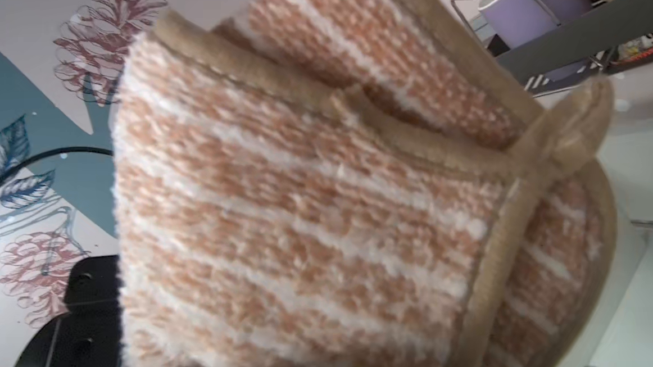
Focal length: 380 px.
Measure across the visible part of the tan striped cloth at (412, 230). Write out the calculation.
Real size ≈ 11.9 cm
Edge pixels: (119, 233), (613, 228)
Size in the image = √((613 − 119)² + (233 − 228)²) = 494 px
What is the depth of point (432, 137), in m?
0.08
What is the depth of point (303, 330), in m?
0.08
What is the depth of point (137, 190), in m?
0.09
